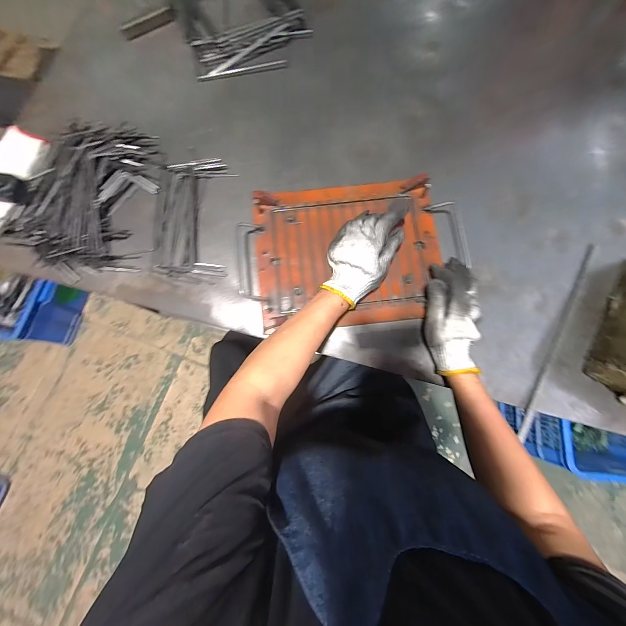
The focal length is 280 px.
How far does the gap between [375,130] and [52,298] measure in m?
1.211

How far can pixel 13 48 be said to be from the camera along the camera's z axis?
131.0 cm

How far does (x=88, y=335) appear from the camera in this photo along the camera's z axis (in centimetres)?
119.8

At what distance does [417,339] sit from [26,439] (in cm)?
149.3

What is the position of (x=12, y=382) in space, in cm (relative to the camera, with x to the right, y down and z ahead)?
(-121.6, 28.1, 113.1)

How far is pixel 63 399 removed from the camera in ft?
3.671

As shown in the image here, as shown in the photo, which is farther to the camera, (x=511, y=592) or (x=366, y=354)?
(x=366, y=354)

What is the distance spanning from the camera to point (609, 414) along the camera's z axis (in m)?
0.427

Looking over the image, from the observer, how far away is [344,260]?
0.404m

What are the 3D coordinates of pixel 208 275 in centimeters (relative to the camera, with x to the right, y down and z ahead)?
(-18.0, -6.4, 48.1)

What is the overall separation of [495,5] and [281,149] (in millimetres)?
652

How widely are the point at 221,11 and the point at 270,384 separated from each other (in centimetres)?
80.9

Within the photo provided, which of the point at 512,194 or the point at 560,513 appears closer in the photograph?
the point at 560,513

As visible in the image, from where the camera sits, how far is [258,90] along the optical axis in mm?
551

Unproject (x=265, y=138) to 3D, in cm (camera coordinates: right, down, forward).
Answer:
(-8.9, -32.9, 52.9)

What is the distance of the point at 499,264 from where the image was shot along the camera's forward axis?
18.89 inches

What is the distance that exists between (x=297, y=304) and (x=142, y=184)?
35.8 centimetres

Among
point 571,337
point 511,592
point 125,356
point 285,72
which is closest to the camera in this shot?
point 511,592

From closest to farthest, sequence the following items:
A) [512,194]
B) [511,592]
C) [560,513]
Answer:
[511,592] < [560,513] < [512,194]

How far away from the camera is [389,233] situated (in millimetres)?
405

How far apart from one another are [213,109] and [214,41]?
162 mm

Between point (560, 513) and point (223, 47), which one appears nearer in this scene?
point (560, 513)

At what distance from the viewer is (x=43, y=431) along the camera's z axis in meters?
1.092
